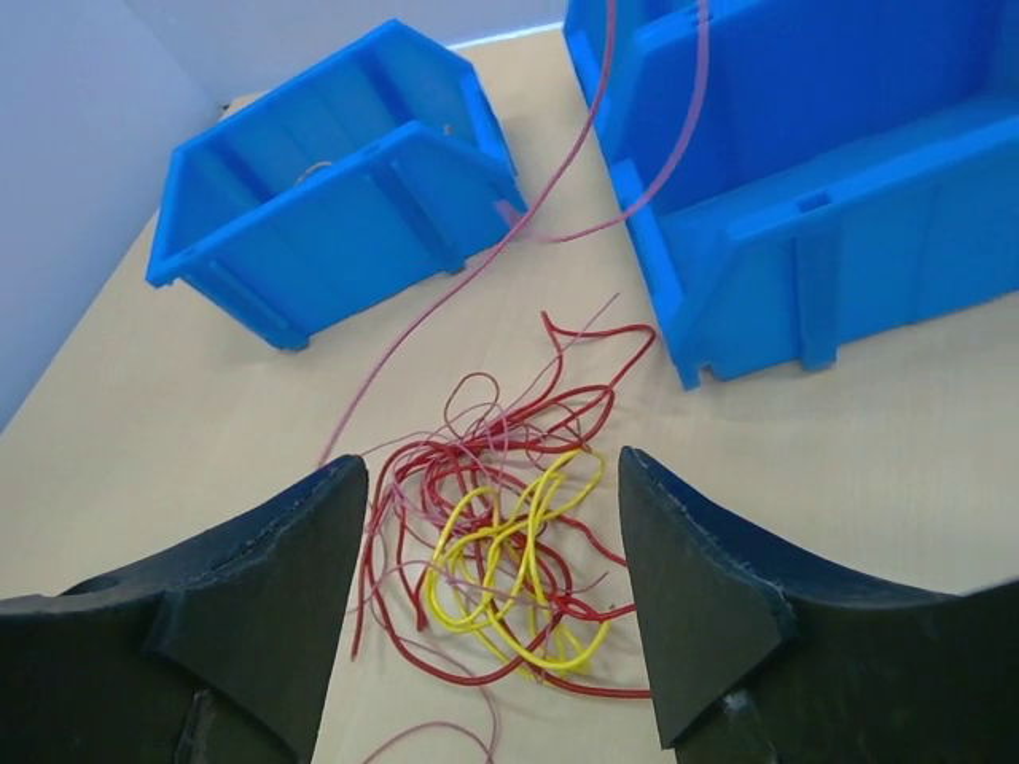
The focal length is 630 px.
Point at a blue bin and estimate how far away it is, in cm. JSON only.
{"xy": [292, 247], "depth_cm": 40.6}
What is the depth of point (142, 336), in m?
0.58
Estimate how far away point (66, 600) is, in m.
0.07
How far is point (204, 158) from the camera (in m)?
0.48
